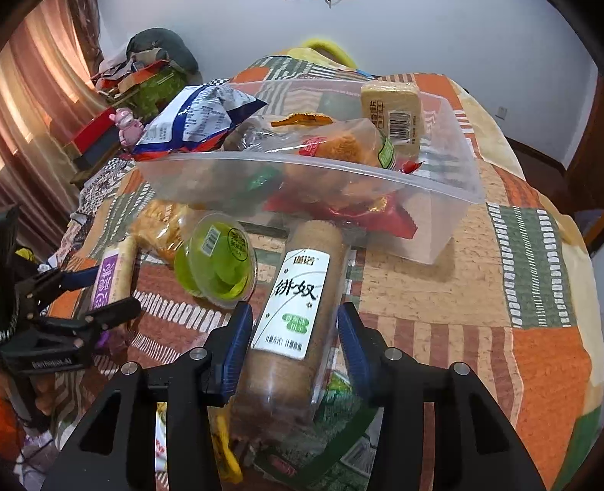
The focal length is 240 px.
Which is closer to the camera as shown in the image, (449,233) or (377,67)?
(449,233)

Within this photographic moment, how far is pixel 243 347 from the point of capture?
85mm

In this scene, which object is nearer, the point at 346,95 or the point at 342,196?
the point at 342,196

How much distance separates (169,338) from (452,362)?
180mm

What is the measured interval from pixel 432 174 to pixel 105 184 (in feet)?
2.907

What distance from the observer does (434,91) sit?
16.53 inches

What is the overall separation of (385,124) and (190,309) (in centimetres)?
21.7

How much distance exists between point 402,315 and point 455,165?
109 mm

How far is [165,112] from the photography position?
146mm

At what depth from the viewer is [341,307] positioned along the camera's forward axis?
10.6 centimetres

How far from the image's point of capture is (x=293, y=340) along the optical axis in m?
0.087

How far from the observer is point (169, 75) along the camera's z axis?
1.107 meters

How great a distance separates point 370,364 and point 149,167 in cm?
20.2

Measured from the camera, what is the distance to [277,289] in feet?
0.354

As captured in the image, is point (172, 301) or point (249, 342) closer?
point (249, 342)

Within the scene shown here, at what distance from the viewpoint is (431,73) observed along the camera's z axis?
44.5cm

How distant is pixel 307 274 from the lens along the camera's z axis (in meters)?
0.109

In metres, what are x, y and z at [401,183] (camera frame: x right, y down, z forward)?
(0.048, -0.030, 0.105)

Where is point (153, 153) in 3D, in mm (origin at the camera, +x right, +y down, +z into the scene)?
(-112, -71, 146)

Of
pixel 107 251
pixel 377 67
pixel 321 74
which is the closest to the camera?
pixel 107 251

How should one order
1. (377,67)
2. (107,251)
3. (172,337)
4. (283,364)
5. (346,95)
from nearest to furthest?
(283,364), (172,337), (107,251), (346,95), (377,67)

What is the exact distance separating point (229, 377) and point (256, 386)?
0.057 ft

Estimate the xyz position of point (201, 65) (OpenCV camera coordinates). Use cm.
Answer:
(-69.0, -127.4, 119.9)
